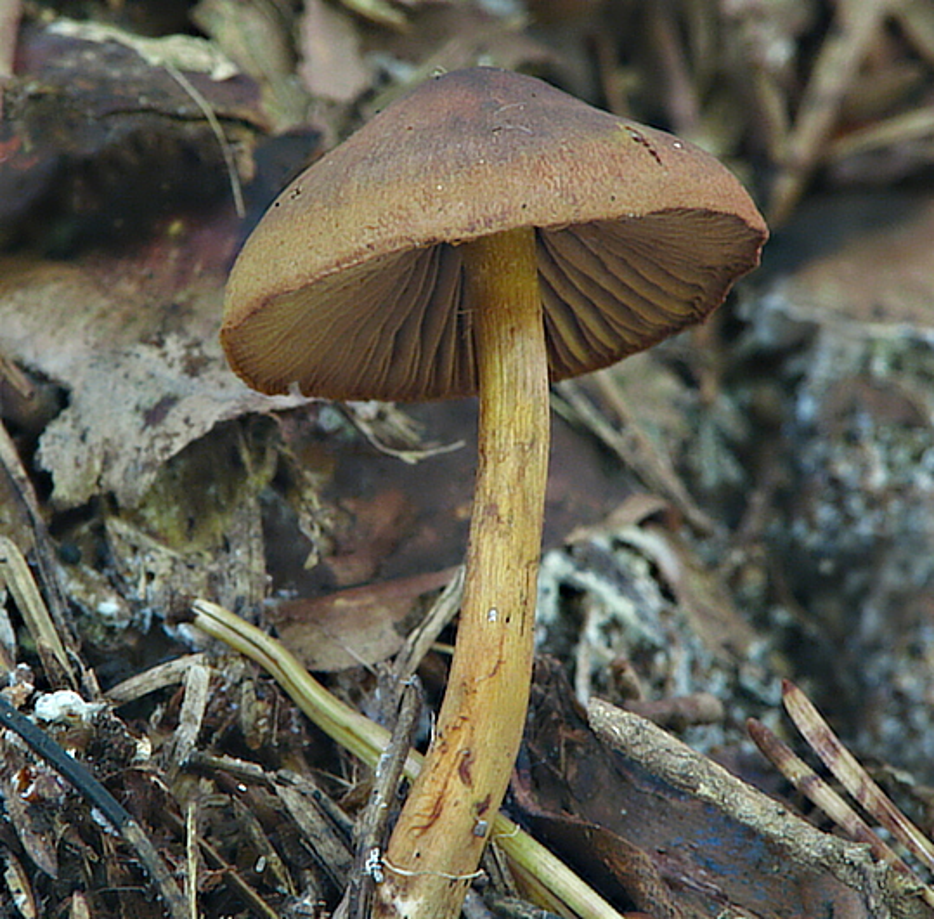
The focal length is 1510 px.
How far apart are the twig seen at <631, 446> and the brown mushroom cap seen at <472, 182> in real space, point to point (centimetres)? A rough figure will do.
5 cm
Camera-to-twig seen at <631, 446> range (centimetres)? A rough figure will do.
13 cm
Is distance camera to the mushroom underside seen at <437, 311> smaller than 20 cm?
yes
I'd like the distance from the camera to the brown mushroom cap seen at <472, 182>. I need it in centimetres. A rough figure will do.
8 cm
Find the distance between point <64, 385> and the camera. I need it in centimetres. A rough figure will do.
11 cm
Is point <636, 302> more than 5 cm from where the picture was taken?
yes
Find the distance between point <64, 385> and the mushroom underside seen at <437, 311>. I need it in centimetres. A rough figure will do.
3 cm
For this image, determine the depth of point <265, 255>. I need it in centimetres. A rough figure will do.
9 cm
